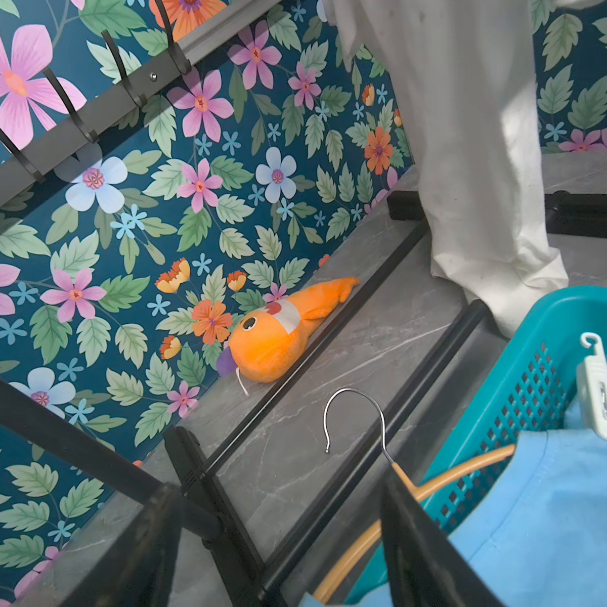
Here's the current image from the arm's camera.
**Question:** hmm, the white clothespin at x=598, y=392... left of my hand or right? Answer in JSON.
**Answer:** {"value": "right"}

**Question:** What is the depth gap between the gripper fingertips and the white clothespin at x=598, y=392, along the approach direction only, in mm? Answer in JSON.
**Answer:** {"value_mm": 125}

